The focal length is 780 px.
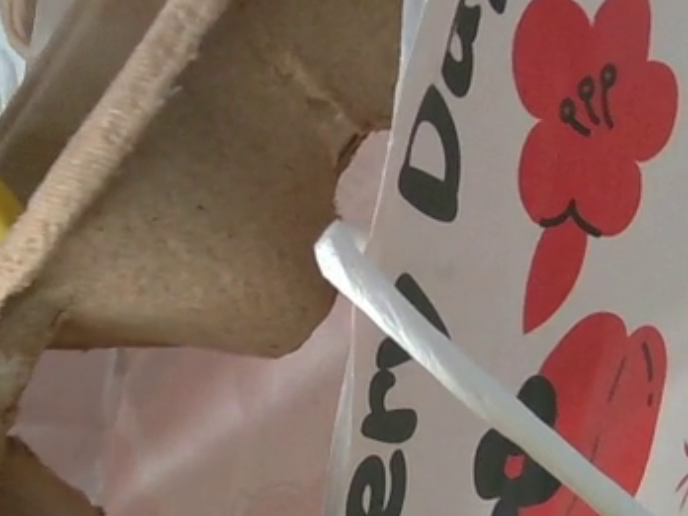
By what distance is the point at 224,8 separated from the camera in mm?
84

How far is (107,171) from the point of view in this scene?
0.245ft

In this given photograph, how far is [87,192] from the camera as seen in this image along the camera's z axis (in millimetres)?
75

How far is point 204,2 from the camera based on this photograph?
81 millimetres

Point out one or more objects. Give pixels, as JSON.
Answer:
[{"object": "carrier", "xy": [149, 137]}]
